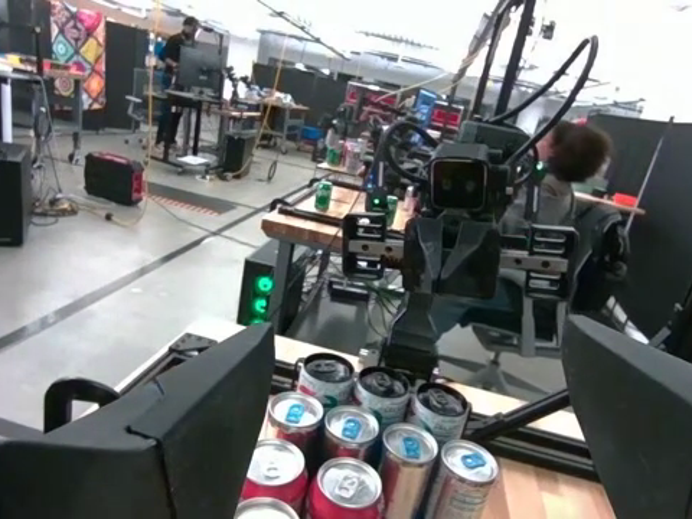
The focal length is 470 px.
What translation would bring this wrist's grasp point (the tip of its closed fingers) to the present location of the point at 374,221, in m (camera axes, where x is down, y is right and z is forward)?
(-0.052, 0.009, 0.286)

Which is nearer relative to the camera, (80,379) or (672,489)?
(672,489)

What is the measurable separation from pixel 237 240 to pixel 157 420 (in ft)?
13.66

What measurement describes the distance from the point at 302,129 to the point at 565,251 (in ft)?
17.59

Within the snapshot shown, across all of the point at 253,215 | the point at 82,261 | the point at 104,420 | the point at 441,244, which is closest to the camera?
the point at 104,420

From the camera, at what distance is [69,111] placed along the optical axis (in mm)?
5429

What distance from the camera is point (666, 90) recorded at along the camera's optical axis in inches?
155.40

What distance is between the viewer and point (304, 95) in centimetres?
536.0

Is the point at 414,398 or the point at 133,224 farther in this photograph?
the point at 133,224

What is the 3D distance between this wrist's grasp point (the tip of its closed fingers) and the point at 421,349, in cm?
43.7

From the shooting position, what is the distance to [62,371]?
6.835ft

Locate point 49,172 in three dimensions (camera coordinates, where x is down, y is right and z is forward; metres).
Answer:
(-0.791, -2.685, 4.317)

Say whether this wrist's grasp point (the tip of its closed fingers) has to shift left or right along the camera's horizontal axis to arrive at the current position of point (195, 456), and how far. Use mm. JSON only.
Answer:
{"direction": "left", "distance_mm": 36}

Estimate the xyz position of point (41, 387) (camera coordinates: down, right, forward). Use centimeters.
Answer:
(52.7, -125.8, 195.7)

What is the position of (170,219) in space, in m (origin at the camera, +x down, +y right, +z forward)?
(-0.362, -1.597, 4.329)

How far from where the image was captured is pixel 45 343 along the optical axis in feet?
7.36

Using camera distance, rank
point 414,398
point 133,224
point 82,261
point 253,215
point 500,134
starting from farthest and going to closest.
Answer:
point 253,215
point 133,224
point 82,261
point 414,398
point 500,134

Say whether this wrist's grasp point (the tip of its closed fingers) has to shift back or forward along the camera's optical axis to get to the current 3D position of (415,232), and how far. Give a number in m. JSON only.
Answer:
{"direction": "forward", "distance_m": 0.245}

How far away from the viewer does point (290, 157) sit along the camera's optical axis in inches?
225.36

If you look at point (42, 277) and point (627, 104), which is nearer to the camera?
point (42, 277)

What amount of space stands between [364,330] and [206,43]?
405.0 centimetres

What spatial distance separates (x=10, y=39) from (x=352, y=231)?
4.69m

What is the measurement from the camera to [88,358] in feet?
7.20

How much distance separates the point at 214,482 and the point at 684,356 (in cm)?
74.0

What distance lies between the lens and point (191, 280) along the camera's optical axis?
3.20 m

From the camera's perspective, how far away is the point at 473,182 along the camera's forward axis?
0.37 meters

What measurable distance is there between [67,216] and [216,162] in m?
2.22
